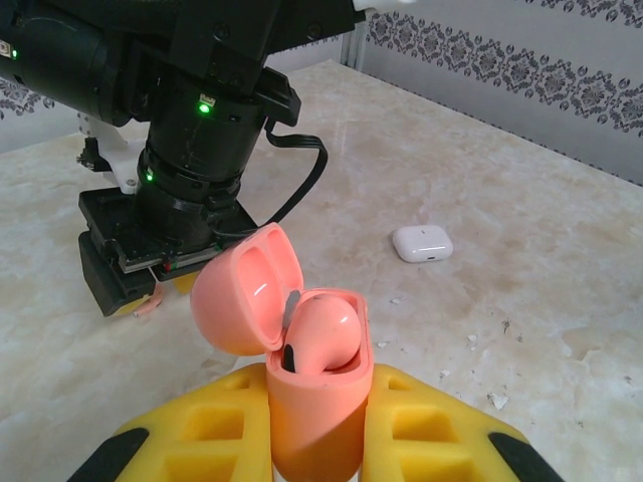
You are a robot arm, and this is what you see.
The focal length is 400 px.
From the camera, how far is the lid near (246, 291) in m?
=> 0.08 metres
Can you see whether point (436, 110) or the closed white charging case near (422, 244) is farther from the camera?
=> point (436, 110)
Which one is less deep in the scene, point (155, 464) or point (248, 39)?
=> point (155, 464)
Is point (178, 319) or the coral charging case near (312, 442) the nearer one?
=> the coral charging case near (312, 442)
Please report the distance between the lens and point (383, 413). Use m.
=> 0.07 metres
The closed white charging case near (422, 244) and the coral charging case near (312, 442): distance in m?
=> 0.35 metres
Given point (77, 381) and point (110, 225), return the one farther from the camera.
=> point (77, 381)
